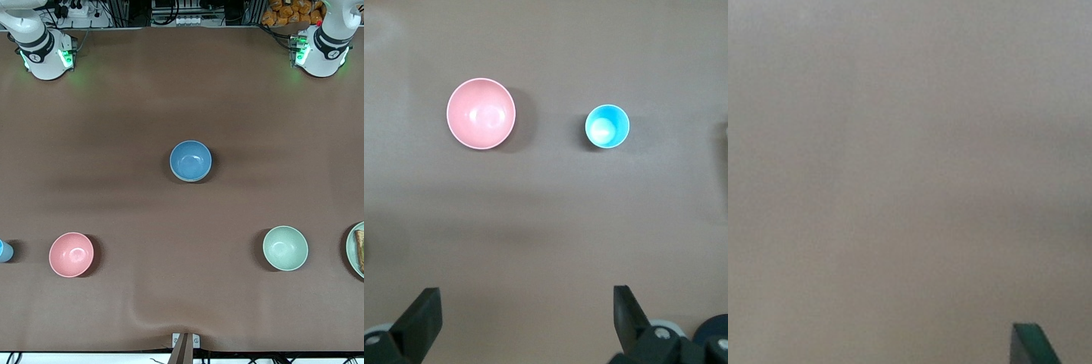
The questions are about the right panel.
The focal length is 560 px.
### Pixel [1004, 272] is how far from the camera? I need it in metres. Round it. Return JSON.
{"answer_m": 0.67}

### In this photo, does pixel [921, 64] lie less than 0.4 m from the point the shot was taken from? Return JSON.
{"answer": false}

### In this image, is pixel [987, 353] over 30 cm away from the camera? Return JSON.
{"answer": true}

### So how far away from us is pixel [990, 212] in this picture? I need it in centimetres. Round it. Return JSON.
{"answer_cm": 65}

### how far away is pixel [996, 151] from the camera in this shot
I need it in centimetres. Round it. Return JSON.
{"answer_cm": 63}

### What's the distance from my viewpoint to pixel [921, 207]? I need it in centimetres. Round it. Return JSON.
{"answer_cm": 65}

